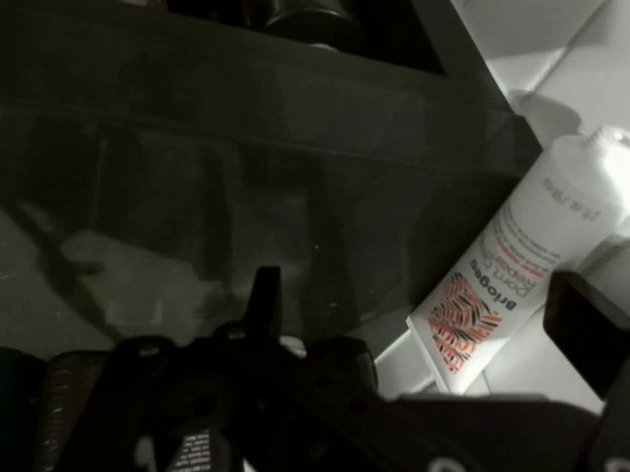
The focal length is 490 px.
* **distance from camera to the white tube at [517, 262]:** 6.1 inches
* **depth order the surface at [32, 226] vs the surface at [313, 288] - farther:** the surface at [313, 288]
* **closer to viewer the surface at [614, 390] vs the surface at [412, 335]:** the surface at [614, 390]
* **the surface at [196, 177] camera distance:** 5.6 inches
